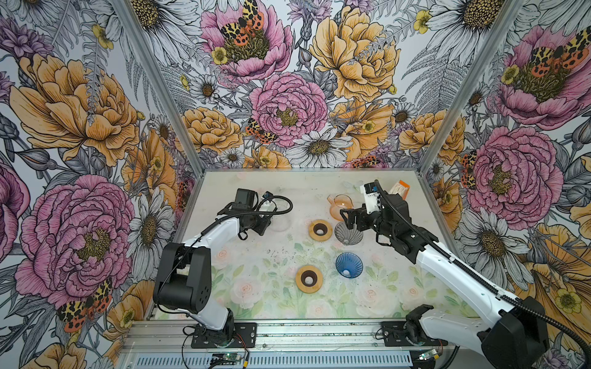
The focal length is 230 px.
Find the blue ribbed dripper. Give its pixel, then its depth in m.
(350, 266), 0.870 m
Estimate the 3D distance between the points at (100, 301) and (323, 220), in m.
0.774
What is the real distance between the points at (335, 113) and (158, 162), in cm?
75.7
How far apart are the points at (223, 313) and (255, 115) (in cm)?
77.9
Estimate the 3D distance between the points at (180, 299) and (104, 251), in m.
0.393
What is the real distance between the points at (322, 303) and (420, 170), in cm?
88.0
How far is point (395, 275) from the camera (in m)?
0.880
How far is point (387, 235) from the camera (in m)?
0.642
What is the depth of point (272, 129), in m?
1.094
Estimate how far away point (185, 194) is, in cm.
113.5
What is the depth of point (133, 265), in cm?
78.2
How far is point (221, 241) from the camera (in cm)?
57.4
